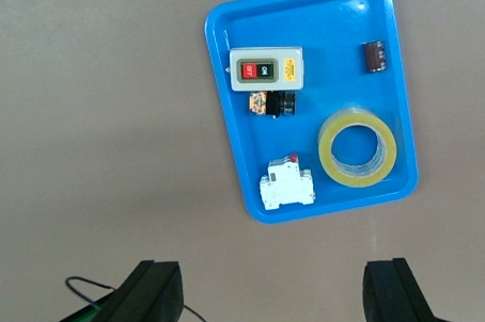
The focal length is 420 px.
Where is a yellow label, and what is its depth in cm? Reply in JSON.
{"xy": [290, 63], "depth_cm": 56.0}
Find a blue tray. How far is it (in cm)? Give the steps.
Pixel: (328, 19)
Edge pixels: (225, 118), (404, 82)
Size in pixels = sqrt((404 - 225)^2 + (118 - 82)^2) = 183 px
Actual size ≈ 26.2 cm
Distance from the camera = focal length * actual size / size in pixels = 420 * 26.2 / 183 = 60.1 cm
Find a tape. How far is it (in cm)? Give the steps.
Pixel: (354, 175)
Edge pixels: (357, 108), (357, 187)
Size in pixels = 187 - 108 = 79 px
Actual size ≈ 11.5 cm
Distance from the camera = focal length * actual size / size in pixels = 420 * 11.5 / 79 = 61.1 cm
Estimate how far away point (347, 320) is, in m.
0.709
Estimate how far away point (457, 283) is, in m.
0.696
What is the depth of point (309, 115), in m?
0.630
